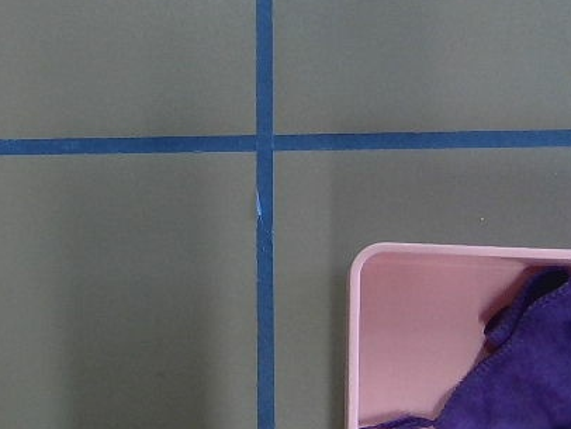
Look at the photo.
The spot at pixel (120, 190) — depth (cm)?
39.5
Guess how far the spot at pixel (532, 86) is from the lens. Give it in cm.
39.8
How far off is the spot at pixel (42, 176) from whoever took this picture (cm)?
39.5
From the camera, how far is the spot at pixel (542, 218) (cm)?
39.6
At what distance from the camera does the spot at pixel (529, 111) appear (cm)?
39.8
depth from camera for the spot at pixel (16, 222)
Give it in cm.
39.4
How far is the spot at pixel (120, 190) away from the spot at pixel (529, 111) (cm)?
25.0
